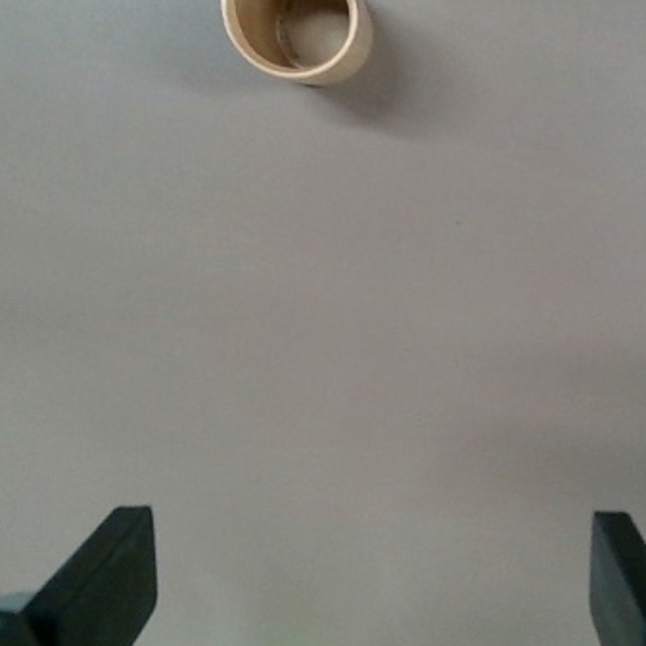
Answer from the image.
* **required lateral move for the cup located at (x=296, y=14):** left
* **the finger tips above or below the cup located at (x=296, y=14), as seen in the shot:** below
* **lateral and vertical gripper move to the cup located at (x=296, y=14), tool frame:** left: 3.2 in, up: 7.5 in
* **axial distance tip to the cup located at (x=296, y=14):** 15.5 in
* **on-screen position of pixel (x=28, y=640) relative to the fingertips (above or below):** below
